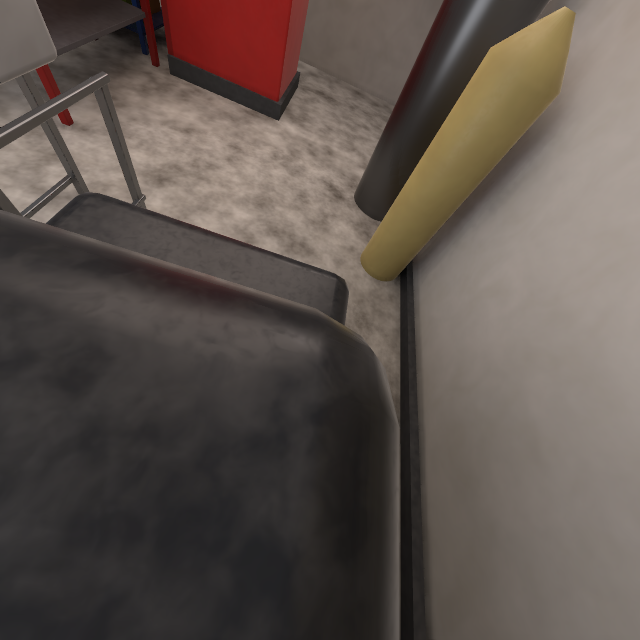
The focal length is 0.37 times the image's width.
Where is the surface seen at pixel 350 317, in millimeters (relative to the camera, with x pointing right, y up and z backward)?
(267, 22, -2283)

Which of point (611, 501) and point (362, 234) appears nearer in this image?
point (611, 501)

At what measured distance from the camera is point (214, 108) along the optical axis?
10.395 ft

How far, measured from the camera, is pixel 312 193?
9.680ft

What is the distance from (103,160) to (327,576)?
325.1 centimetres

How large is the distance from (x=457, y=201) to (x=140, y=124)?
3125mm

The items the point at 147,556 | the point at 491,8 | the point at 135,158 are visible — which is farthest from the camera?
the point at 135,158

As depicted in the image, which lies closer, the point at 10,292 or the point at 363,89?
the point at 10,292

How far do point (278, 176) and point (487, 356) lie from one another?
2.705m

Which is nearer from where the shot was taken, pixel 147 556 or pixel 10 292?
pixel 147 556

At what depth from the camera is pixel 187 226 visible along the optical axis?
1.070 m

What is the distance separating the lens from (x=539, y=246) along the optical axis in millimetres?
1375

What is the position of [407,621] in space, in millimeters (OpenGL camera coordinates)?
(459, -1582, -1370)

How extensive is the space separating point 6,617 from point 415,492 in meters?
1.906

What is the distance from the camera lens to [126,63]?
307.1cm

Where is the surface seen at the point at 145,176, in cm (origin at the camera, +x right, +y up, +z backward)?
(-157.0, 129.1, -234.9)

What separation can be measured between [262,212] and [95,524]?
2707 millimetres

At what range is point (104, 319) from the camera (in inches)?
9.78

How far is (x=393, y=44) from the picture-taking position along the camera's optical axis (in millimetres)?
4301

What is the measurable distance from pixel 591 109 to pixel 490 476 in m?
1.904

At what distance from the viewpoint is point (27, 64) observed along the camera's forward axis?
123.2 cm

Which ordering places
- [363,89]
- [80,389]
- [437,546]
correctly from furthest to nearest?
[363,89]
[437,546]
[80,389]

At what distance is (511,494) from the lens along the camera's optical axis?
1150mm
